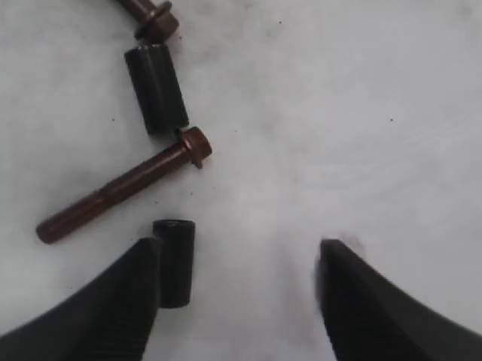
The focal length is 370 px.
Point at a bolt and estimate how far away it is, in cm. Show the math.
Position in the image: (124, 184)
Endpoints: (37, 227), (207, 140)
Size in the image = √((207 − 37)² + (227 − 140)²) = 191 px
Actual size ≈ 7.3 cm
Distance from the camera = focal length × actual size / size in the image = 370 × 7.3 / 191 = 14.1 cm
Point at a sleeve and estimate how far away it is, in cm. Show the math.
Position in the image: (175, 262)
Endpoints: (173, 219), (173, 307)
Size in the image = 307 − 219 = 88 px
Actual size ≈ 3.6 cm
Distance from the camera = focal length × actual size / size in the image = 370 × 3.6 / 88 = 15.1 cm
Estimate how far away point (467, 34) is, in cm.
22.2
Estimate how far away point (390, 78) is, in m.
0.203
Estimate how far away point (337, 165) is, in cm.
19.5
